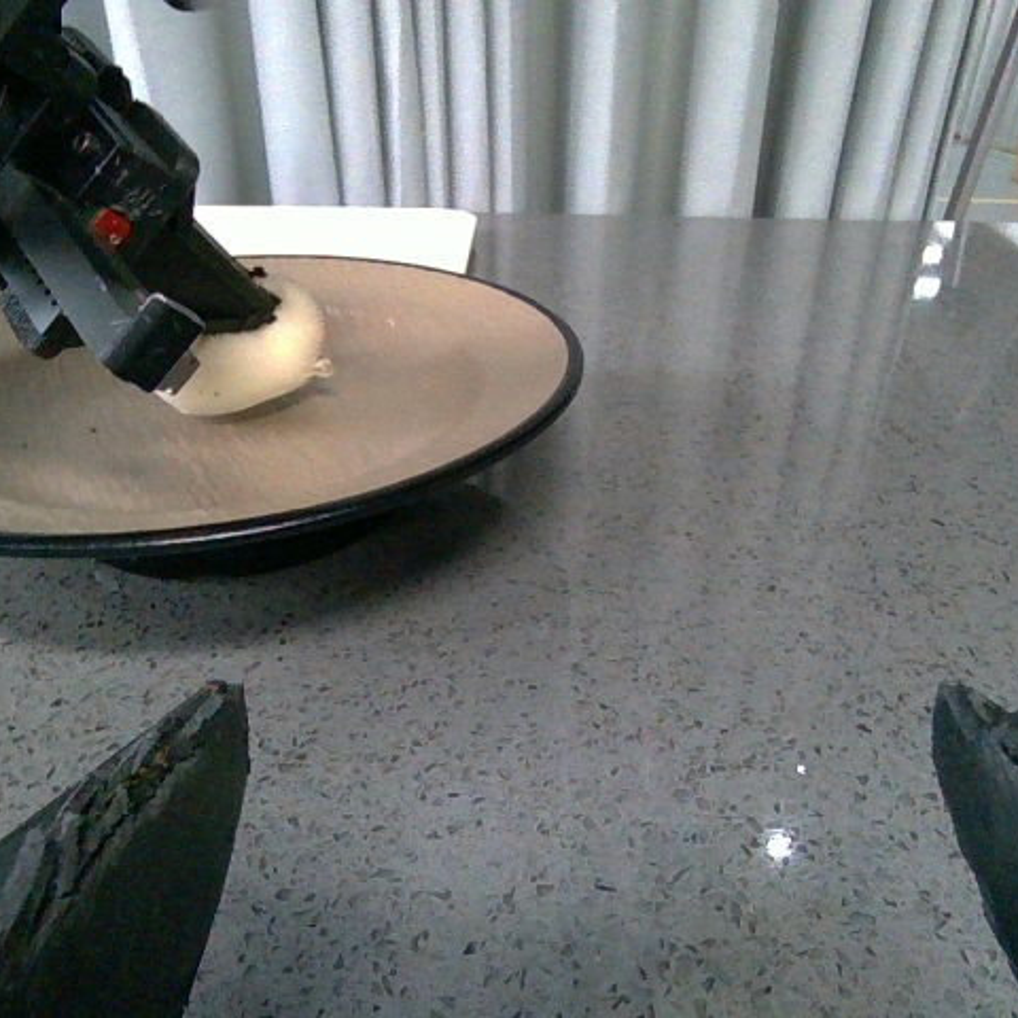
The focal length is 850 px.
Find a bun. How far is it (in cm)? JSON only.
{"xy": [259, 361], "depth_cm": 27.5}
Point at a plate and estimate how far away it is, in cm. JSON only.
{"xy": [442, 342], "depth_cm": 31.7}
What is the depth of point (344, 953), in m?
0.145
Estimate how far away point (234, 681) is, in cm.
20.7
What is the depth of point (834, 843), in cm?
16.5
